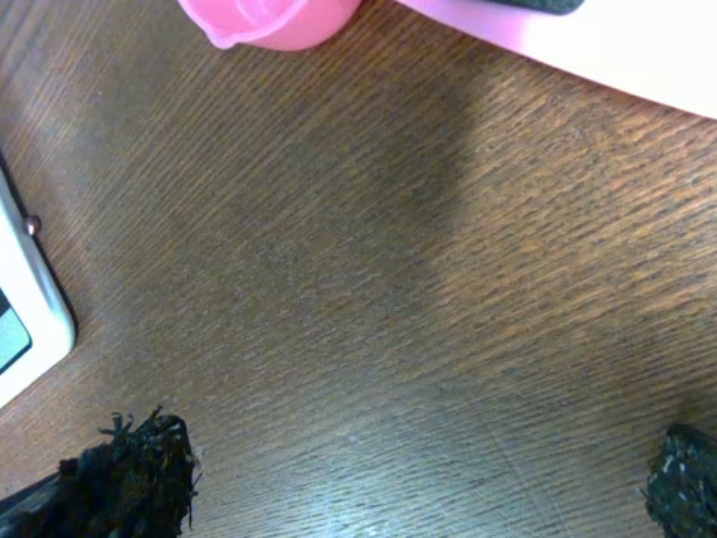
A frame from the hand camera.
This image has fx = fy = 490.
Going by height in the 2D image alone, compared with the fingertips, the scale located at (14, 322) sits higher.
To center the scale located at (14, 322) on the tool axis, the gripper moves 16.1 centimetres left and 2.4 centimetres down.
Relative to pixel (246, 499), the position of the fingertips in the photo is higher.
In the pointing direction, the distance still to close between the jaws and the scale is 8.6 centimetres.
